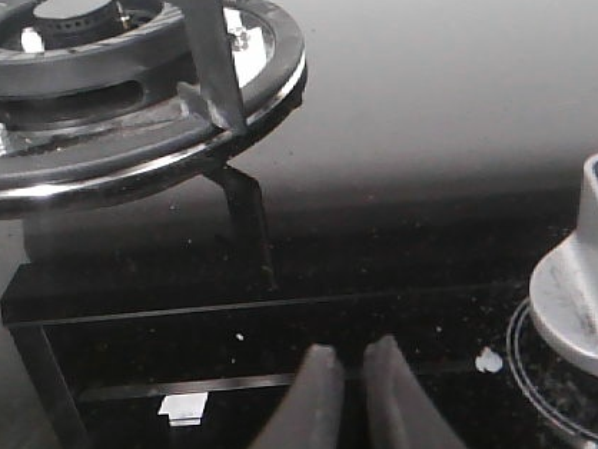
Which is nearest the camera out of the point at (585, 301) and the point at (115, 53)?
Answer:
point at (585, 301)
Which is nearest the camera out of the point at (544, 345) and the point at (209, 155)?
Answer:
point at (544, 345)
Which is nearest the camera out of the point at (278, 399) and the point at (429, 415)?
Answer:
point at (429, 415)
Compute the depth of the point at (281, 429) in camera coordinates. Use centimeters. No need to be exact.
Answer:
8
